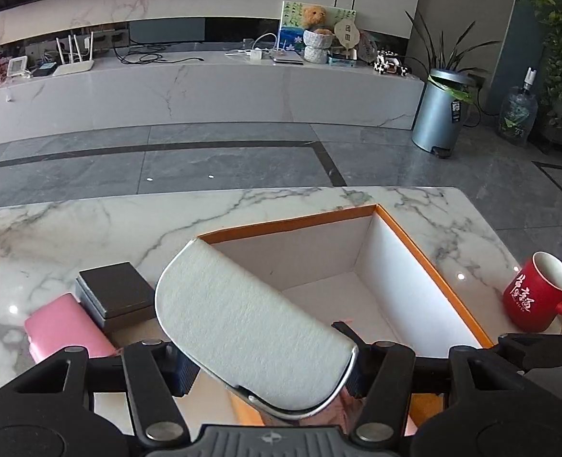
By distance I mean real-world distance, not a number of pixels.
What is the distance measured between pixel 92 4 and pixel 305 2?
1040mm

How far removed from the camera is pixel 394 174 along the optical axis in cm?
148.2

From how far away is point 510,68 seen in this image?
191.8 cm

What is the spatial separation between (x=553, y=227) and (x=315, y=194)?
59.55 inches

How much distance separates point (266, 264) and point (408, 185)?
1.206m

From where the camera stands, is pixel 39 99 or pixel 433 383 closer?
pixel 433 383

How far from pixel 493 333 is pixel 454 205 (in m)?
0.291

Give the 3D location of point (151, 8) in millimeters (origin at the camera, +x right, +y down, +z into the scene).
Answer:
(-603, -1053, 1398)

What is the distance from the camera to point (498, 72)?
1.938 metres

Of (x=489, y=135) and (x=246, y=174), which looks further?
(x=489, y=135)

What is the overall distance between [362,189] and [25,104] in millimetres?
1588

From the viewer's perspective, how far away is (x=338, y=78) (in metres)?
1.606

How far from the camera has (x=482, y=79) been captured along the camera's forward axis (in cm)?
198.8

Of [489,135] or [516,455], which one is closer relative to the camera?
[516,455]

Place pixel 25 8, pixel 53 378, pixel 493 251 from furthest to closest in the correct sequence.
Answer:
pixel 25 8, pixel 493 251, pixel 53 378

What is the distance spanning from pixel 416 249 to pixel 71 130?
1.661m

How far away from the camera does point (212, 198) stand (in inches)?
21.89

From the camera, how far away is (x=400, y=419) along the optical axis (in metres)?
0.062

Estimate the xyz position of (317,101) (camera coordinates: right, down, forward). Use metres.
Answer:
(0.179, -0.619, 1.670)

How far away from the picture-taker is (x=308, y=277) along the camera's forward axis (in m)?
0.433

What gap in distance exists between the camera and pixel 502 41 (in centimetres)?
179.5

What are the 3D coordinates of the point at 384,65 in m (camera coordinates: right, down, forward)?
(0.533, -0.840, 1.654)

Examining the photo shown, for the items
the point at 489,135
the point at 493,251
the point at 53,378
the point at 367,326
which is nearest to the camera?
the point at 53,378
